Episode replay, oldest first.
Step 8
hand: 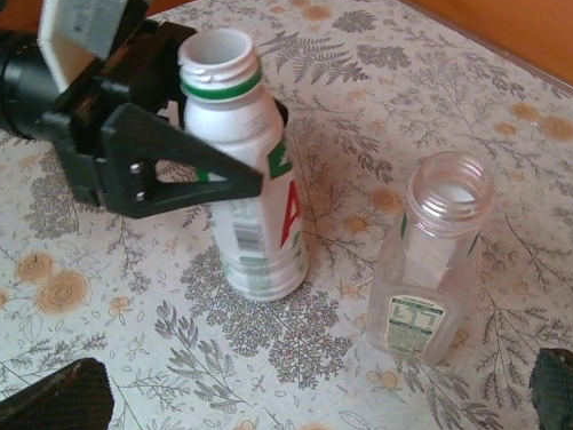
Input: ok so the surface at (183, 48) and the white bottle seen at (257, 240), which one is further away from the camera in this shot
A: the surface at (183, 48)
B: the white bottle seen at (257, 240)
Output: B
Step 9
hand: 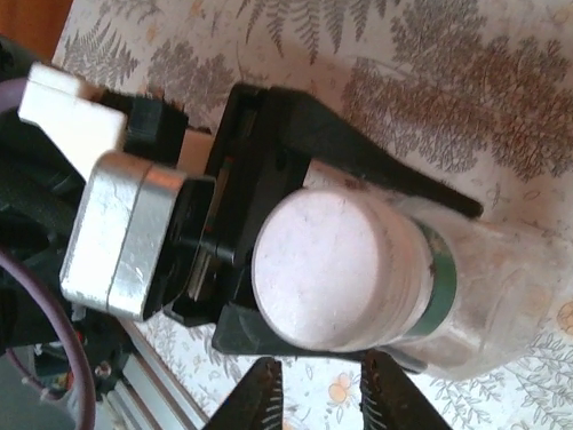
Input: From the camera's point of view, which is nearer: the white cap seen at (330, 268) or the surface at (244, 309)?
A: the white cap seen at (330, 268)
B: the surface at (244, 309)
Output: A
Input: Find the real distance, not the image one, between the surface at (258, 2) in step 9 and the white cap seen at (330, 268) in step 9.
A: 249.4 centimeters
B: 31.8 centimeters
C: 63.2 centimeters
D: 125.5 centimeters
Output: B
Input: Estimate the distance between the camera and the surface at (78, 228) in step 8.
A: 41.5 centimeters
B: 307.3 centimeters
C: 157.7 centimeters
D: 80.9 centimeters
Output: A
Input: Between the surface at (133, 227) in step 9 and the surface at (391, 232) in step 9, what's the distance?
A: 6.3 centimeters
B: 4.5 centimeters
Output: A
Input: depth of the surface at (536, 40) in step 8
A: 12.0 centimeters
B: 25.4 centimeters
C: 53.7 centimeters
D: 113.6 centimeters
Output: C
